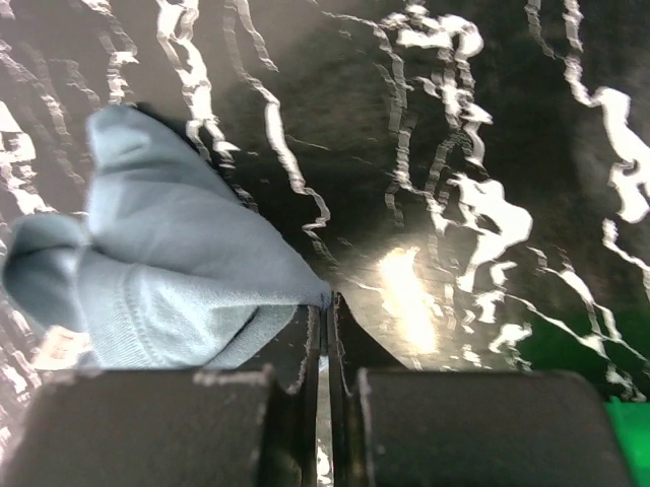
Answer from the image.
- How far away does the point at (491, 311) sit from the point where this was shot?
- About 198 millimeters
- Find the depth of the point at (171, 267).
- About 174 millimeters
- At what distance from the camera does the point at (596, 177) appear?
- About 157 millimeters
- Which lies at the greater depth: the point at (381, 75) or the point at (345, 237)?
- The point at (345, 237)
- Can you estimate how far the point at (345, 237) is from the point at (381, 75)?
- About 83 millimeters
- what is distance of the point at (111, 125) to the camera
- About 236 millimeters
- Compute the depth of the point at (226, 136) in camera coordinates.
- About 224 millimeters
